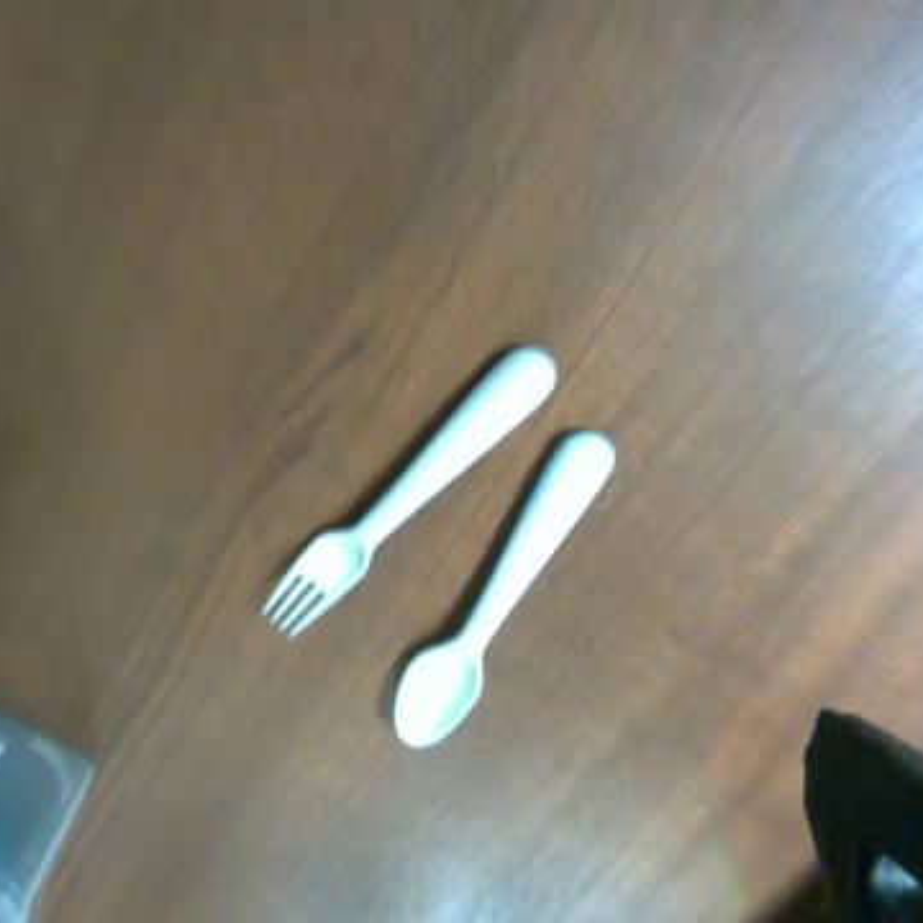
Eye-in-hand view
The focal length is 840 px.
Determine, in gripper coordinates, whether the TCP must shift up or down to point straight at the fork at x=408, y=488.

Down.

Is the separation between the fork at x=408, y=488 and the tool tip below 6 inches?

No.

